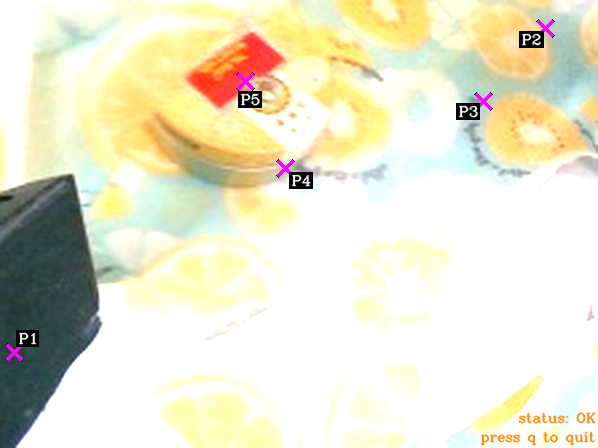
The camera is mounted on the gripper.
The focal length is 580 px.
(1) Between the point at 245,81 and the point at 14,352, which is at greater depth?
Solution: the point at 245,81
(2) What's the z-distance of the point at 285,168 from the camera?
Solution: 215 millimeters
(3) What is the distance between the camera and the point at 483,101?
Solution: 265 millimeters
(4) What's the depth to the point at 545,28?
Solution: 297 millimeters
